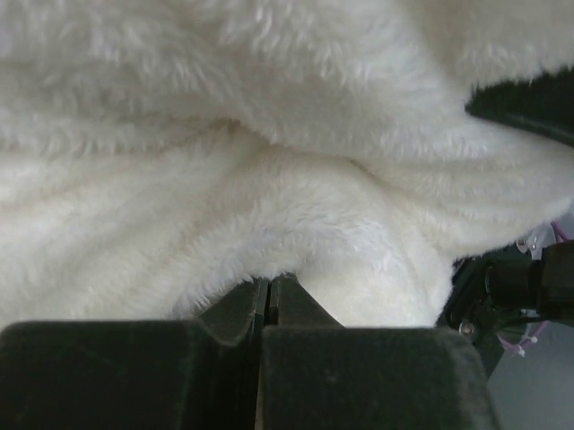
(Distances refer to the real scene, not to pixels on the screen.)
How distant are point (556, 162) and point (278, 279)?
10.2 cm

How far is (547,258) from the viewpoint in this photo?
395 mm

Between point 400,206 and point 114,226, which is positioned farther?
point 400,206

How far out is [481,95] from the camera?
10.0 centimetres

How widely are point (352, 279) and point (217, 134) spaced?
7.1 centimetres

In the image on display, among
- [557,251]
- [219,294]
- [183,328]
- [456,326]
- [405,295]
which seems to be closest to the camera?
[183,328]

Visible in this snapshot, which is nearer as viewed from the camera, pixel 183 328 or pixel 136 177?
pixel 183 328

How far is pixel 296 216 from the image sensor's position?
116 millimetres

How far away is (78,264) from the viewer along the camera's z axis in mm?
112

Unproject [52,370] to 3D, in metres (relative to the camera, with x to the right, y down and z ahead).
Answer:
(-0.022, 0.014, 0.032)

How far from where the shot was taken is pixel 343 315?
0.403 ft

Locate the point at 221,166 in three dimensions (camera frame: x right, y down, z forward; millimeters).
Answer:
(-25, -19, 129)

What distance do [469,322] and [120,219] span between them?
1.480 feet

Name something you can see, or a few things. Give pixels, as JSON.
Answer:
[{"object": "white pillow", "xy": [270, 179]}]

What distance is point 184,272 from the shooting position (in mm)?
108

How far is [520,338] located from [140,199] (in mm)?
554

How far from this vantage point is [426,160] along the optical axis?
0.118 metres

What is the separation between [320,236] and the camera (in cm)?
11.7
